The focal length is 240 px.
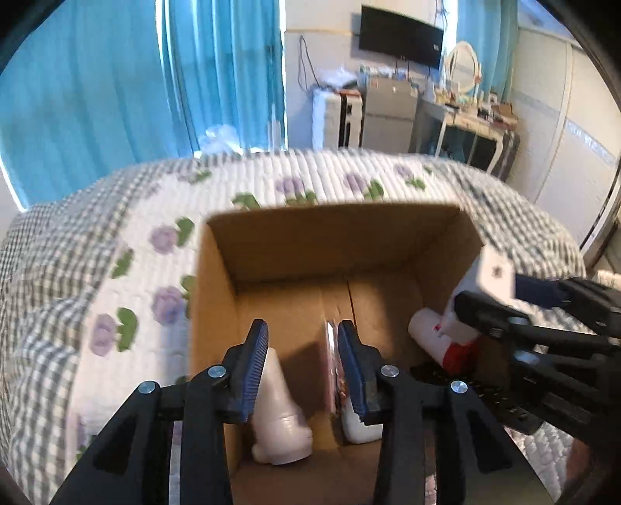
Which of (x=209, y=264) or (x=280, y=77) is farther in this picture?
(x=280, y=77)

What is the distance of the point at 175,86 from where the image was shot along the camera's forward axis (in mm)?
1304

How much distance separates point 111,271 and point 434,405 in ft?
1.056

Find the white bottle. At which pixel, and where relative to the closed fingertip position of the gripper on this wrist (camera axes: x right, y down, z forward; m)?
[283,412], offset (-0.013, 0.077, 0.028)

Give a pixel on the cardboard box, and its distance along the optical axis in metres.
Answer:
(217, 311), 0.167 metres

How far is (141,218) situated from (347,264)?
28.8 centimetres

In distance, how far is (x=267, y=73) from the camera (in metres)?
1.441

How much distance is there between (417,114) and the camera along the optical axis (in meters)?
1.523

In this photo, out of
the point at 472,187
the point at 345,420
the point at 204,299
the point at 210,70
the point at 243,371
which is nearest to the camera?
the point at 243,371

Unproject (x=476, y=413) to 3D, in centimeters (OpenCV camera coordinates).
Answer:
(5.6, 4.7, 5.0)

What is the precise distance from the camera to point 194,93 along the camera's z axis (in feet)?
4.741

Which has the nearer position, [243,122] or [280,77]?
[280,77]

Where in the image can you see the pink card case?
(332, 361)

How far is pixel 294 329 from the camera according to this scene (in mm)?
227

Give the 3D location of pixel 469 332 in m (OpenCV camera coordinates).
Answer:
(0.108, 0.043, 0.122)

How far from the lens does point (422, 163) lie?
1.338 ft

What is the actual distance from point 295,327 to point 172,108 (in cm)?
208.3

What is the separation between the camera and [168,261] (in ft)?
0.835

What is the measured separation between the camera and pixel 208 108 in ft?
5.185

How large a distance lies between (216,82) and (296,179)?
6.090 feet
